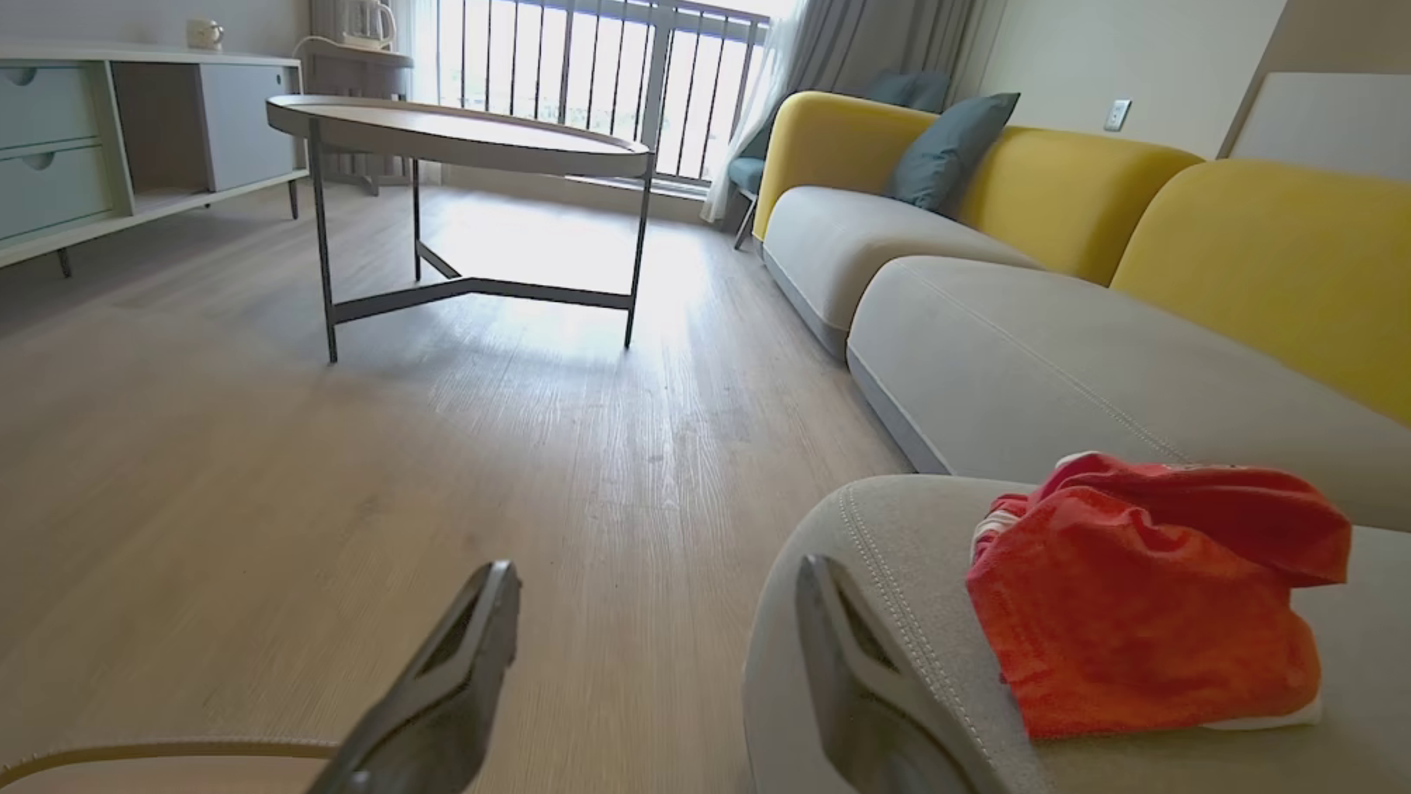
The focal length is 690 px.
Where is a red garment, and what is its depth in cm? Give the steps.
Position in the image: (1144, 610)
Endpoints: (1152, 463), (1172, 728)
Span in pixels = sqrt((1172 - 1152)^2 + (728 - 463)^2) = 266 px
True span: about 11.3 cm
Depth = focal length * true span / span in pixels = 690 * 11.3 / 266 = 29.3 cm
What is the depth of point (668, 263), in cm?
264.4
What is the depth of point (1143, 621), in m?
0.281
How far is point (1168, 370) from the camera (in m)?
0.903
